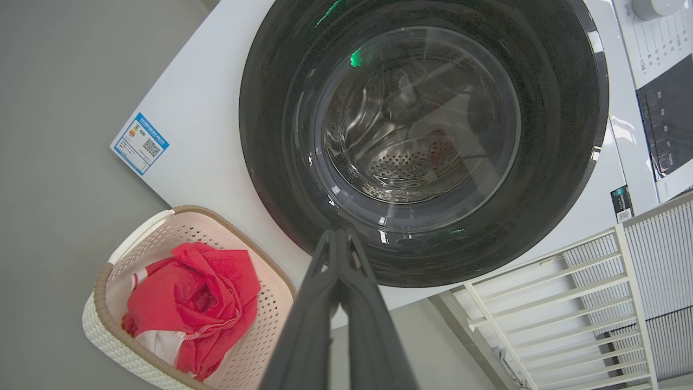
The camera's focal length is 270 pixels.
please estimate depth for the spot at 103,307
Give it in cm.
26.1 cm
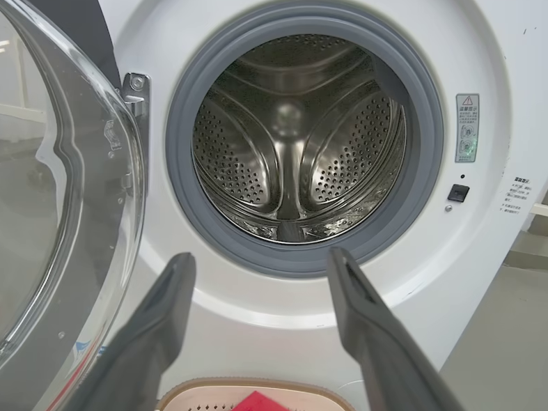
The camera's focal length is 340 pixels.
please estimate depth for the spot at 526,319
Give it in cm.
94.4 cm
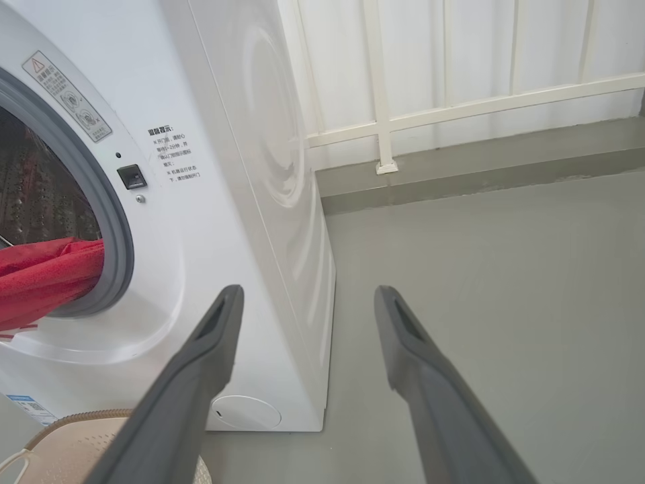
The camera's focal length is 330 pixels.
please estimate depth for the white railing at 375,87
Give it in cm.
88.3 cm
